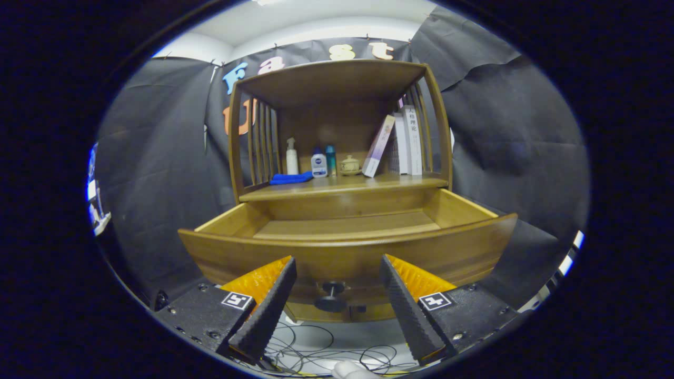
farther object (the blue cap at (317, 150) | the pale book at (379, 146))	the blue cap
